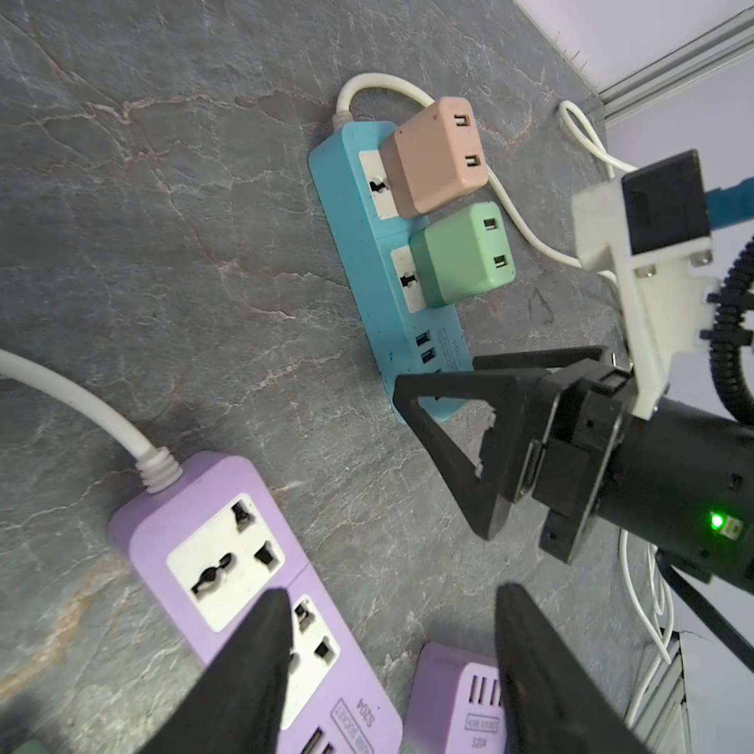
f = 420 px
(1) What's the forward offset of the green plug at (460, 255) from the fingertips along the tool axis (meters)?
Solution: 0.156 m
(2) How far to go forward till I'm level with the pink plug at (435, 156) (meters)?
Solution: 0.167 m
(3) If the jaws kept going straight ahead, would they pass within 0.03 m of the purple socket strip at (231, 561)? (Y/N)
Solution: N
(4) Robot, is the blue socket strip at (350, 215) under 0.09 m from your finger tips? (Y/N)
Solution: N
(5) What's the left-right separation from the fingertips to the pink plug at (435, 156) (meters)?
Solution: right 0.027 m
